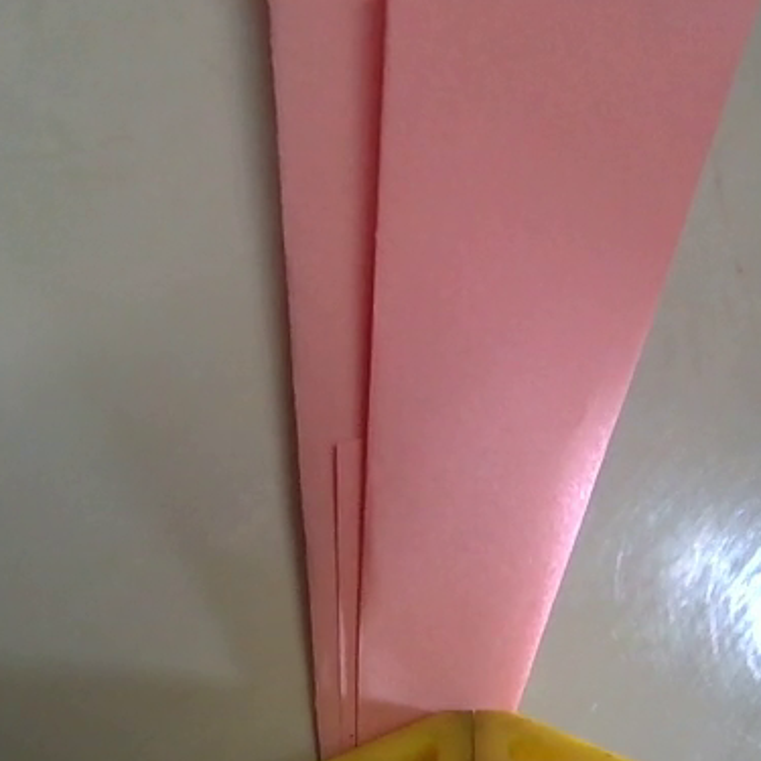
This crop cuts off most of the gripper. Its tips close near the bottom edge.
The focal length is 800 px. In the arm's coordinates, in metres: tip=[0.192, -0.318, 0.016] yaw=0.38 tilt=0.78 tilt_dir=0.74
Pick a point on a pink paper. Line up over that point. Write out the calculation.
Pink paper: at (555, 98)
Where the gripper would land: (460, 746)
Error right in the picture ≈ 0.005 m
Error up in the picture ≈ 0.071 m
Picture right, in the arm's axes = (cos(yaw), sin(yaw)) = (cos(0.38), sin(0.38)) = (0.929, 0.371)
Picture up, in the arm's axes = (-sin(yaw), cos(yaw)) = (-0.371, 0.929)
Move = error right · picture right + error up · picture up = 0.005 · (0.929, 0.371) + 0.071 · (-0.371, 0.929) = (-0.022, 0.068) m
Goal = tip + move = (0.192, -0.318) + (-0.022, 0.068) = (0.170, -0.250) m
Distance to move = √((-0.022)² + 0.068²) = 0.071 m
Lined up to begin with (within 0.02 m)? 0.071 ≥ 0.02, so no
